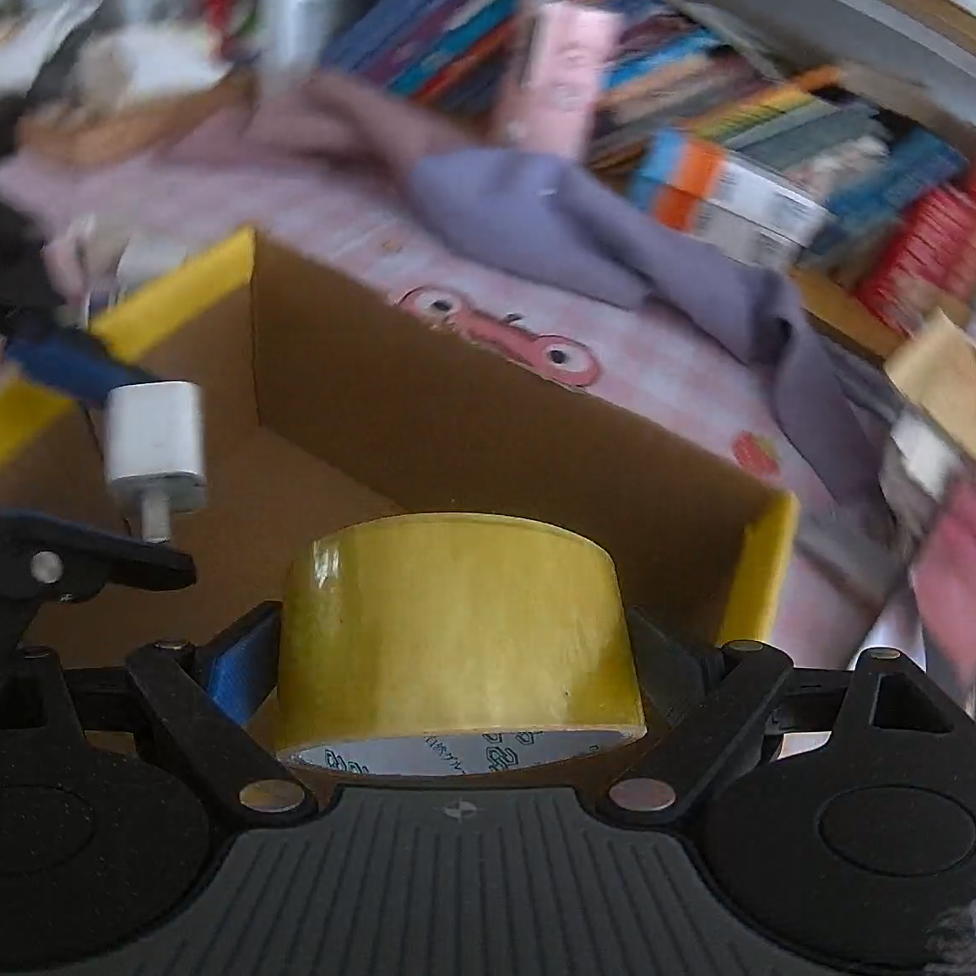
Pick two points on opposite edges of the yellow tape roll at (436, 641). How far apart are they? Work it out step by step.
Real size ≈ 6.5 cm
Opposite edges: (281, 644), (629, 644)
Size in pixels = 629 - 281 = 348 px
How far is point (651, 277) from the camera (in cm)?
43.9
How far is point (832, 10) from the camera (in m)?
0.42
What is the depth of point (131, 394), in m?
0.15
